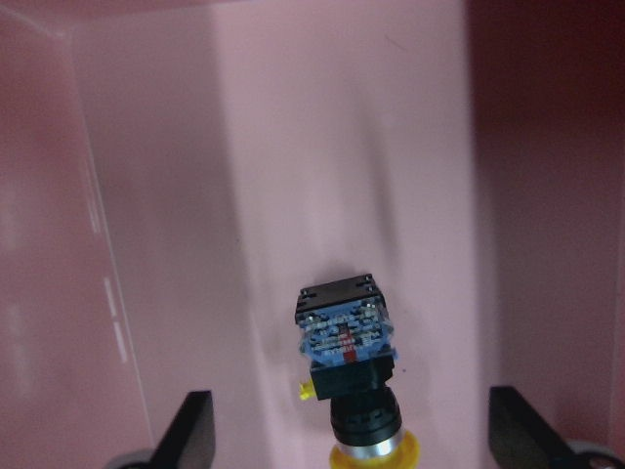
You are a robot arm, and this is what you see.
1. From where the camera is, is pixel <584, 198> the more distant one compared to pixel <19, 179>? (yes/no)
Yes
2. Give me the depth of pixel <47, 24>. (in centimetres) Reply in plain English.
The photo places pixel <47, 24> at a depth of 16.2 centimeters.
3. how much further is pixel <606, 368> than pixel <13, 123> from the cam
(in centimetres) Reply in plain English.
The camera's distance to pixel <606, 368> is greater than its distance to pixel <13, 123> by 5.5 centimeters.
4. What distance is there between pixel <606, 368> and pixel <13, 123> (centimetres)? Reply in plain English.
distance from pixel <606, 368> to pixel <13, 123> is roughly 25.2 centimeters
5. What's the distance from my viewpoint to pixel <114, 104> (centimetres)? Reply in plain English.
The depth of pixel <114, 104> is 18.0 centimeters.
